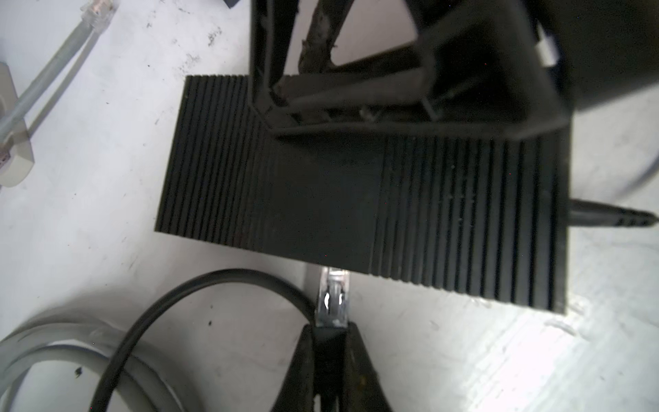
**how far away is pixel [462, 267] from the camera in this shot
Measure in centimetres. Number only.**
6.7

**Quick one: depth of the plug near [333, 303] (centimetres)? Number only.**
8.4

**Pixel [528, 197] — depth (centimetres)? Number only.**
6.5

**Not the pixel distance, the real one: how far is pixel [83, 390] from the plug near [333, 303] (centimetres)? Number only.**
15.3

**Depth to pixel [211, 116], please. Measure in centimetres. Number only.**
9.7

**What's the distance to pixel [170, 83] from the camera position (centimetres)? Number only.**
13.8

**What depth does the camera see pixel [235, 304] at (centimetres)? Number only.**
10.8

